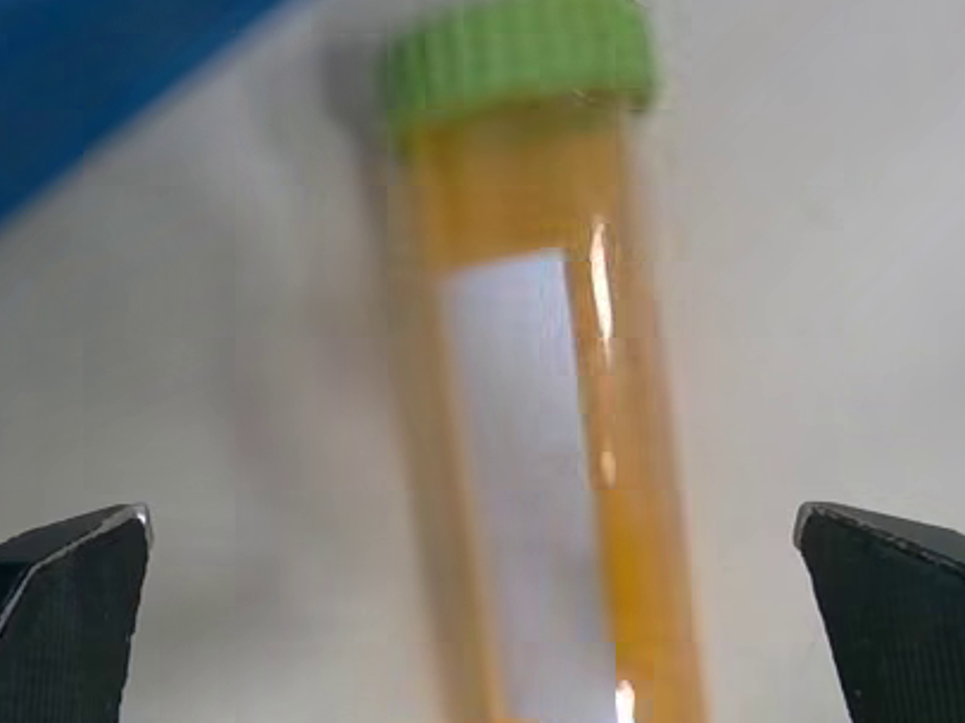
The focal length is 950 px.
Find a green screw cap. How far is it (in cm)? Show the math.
Location: (521, 46)
Opposite edges: (381, 70), (650, 40)
Span in pixels = √((650 - 381)² + (70 - 40)²) = 271 px
Real span ≈ 3.5 cm
Distance = focal length · real span / span in pixels = 950 · 3.5 / 271 = 12.3 cm
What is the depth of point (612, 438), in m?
0.122
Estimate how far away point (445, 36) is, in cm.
11.9
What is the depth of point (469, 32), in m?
0.117
